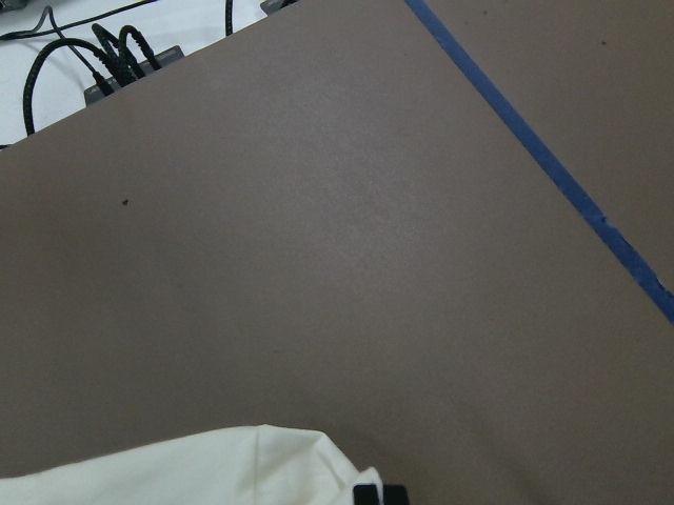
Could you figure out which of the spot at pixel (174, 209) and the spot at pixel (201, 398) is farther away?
the spot at pixel (174, 209)
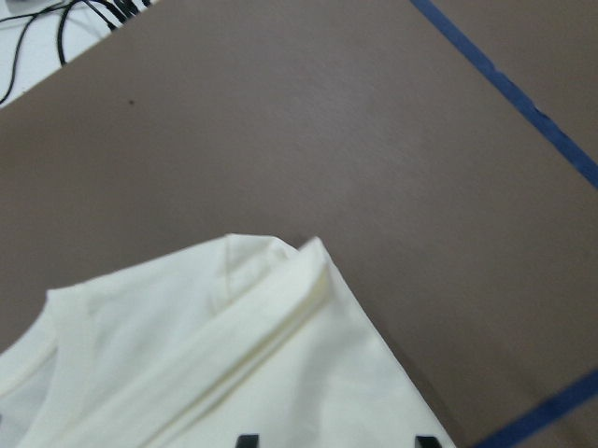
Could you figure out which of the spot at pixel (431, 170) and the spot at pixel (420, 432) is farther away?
the spot at pixel (431, 170)
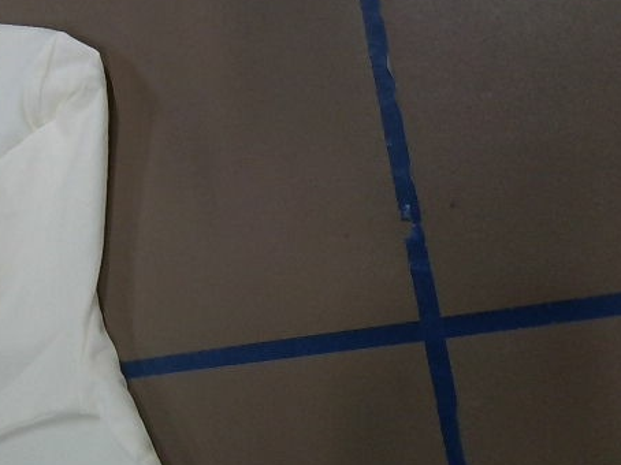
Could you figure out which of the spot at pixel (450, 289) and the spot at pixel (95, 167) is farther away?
the spot at pixel (95, 167)
